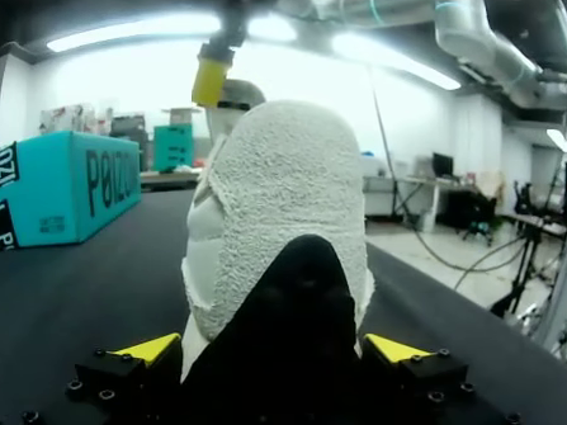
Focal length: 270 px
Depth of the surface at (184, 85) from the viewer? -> 2.77 m
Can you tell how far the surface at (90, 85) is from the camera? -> 2.40 m
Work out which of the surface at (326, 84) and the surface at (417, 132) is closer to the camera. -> the surface at (326, 84)
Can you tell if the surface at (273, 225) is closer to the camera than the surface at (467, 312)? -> yep
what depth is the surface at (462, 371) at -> 0.06 m
